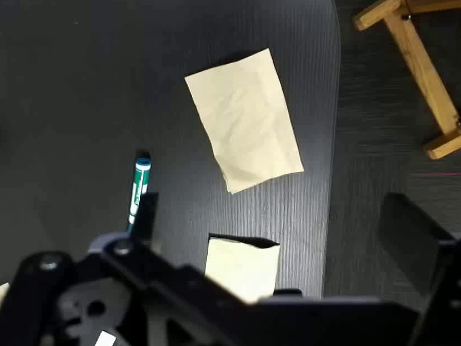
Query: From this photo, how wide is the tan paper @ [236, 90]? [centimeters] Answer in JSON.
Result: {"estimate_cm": 10.6}
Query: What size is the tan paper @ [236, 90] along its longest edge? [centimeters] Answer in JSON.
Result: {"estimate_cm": 16.4}
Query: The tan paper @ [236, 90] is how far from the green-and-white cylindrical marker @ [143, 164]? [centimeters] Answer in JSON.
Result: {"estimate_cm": 15.9}
